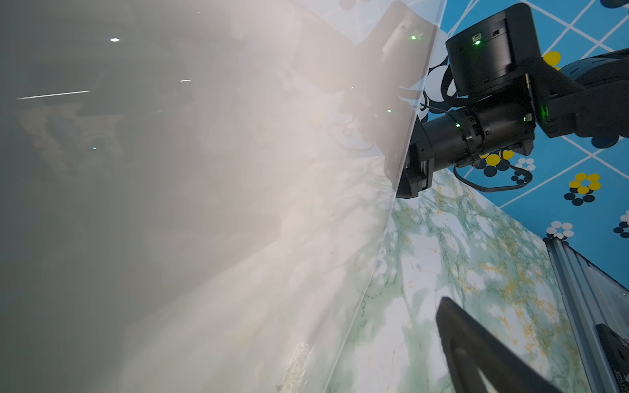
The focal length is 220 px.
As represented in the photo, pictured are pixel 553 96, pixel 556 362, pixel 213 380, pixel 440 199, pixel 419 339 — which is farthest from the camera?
pixel 440 199

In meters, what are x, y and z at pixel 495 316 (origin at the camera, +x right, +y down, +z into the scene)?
(0.230, 0.167, 0.296)

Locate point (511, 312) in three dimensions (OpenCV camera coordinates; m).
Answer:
(0.267, 0.173, 0.314)

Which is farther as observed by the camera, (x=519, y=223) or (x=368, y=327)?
(x=519, y=223)

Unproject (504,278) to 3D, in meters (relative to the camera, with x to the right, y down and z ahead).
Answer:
(0.293, 0.144, 0.359)

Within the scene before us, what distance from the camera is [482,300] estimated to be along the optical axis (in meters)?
0.305

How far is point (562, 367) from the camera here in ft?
0.935

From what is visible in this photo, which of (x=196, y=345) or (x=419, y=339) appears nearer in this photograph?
(x=196, y=345)

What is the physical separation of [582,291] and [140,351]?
695mm

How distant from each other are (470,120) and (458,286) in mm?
210

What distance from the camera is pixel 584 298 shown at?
1.381 feet

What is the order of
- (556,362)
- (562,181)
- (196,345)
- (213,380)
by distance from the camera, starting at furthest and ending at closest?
(562,181) > (556,362) > (213,380) > (196,345)

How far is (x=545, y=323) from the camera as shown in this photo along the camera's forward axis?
0.328m

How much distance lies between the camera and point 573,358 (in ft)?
0.996

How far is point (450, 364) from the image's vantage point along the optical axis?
8.7 centimetres

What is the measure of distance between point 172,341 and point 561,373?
44.1cm

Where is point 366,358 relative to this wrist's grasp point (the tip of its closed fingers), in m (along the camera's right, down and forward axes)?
(0.037, 0.097, 0.104)

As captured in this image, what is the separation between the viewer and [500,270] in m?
0.369

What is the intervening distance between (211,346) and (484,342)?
0.129 metres

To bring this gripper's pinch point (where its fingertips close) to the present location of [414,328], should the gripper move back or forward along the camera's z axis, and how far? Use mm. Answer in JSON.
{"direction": "forward", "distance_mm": 143}

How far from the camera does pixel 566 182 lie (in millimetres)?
494

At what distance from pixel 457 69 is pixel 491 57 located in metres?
0.029

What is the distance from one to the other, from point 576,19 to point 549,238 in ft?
1.482

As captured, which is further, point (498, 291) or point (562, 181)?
point (562, 181)

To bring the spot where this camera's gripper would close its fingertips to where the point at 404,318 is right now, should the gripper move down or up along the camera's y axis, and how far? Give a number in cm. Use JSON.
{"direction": "down", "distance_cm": 8.7}

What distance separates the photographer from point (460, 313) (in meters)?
0.082

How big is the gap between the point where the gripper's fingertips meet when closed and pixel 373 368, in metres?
0.151
